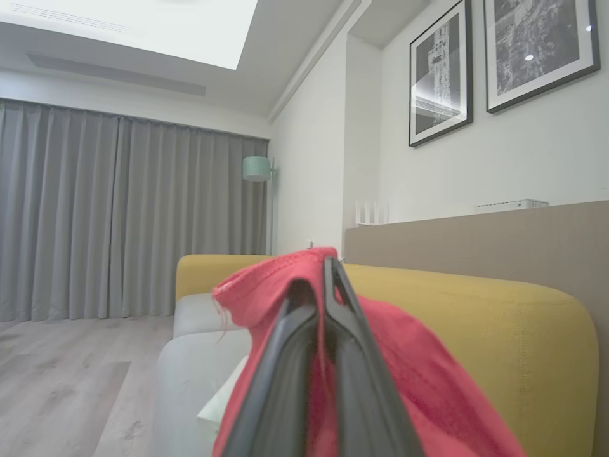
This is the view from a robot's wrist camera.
How far from the camera would you say the pale green lamp at (x=257, y=168) is? (Unit: metres) Leave out the unit. 3.11
If you measured from the camera, how much farther would the spot at pixel (x=141, y=383) be than the spot at pixel (x=568, y=23)? (Unit: metres) Leave out the unit. 0.60
Please tell me the depth of the spot at pixel (x=203, y=376) as seen from the camera. (Unit: metres) Leave out the unit. 0.91
The spot at pixel (x=183, y=341): how much farther than the spot at pixel (x=505, y=257)? (Unit: metres) Leave out the unit. 0.33
Camera distance of the spot at pixel (x=23, y=116)? (Unit: metres) Leave out the unit. 2.90
please estimate depth for the spot at pixel (x=204, y=209)
(Unit: metres) Leave out the unit. 3.43
